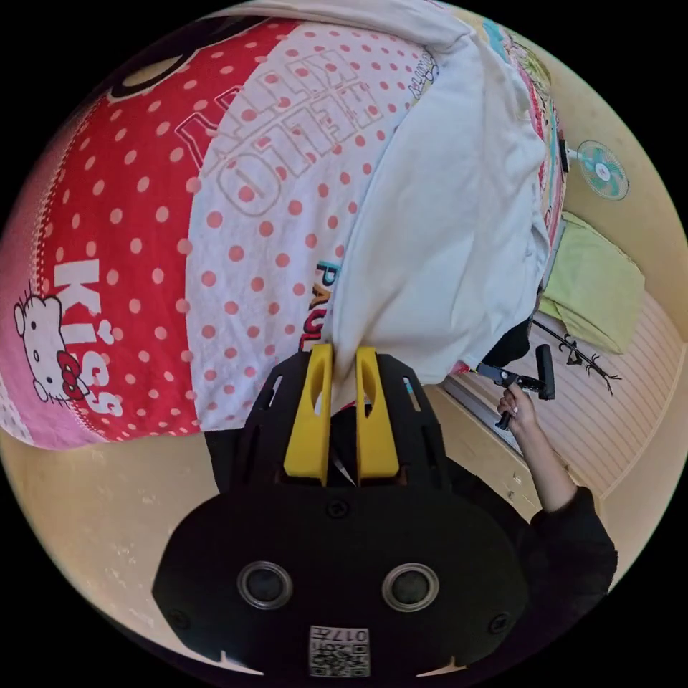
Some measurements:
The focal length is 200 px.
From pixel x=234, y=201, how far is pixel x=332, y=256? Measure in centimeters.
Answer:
6.5 centimeters
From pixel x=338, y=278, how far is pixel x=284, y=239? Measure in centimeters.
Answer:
4.3 centimeters
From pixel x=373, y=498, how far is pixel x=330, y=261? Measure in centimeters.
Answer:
12.1 centimeters
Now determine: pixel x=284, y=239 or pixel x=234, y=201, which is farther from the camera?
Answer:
Pixel x=284, y=239 sits farther back.
